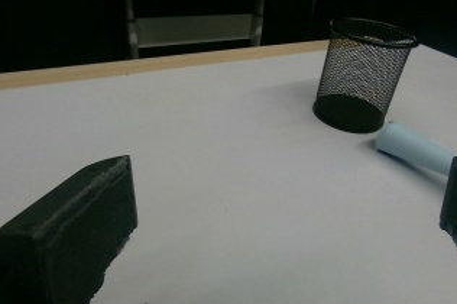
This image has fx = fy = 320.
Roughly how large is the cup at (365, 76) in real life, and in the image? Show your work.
Real span ≈ 12.6 cm
Opposite edges: (354, 132), (376, 22)
Span in the image = sqrt((376 - 354)^2 + (132 - 22)^2) = 112 px
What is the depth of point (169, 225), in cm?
21.7
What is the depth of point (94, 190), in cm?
6.7
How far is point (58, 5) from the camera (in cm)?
119.4
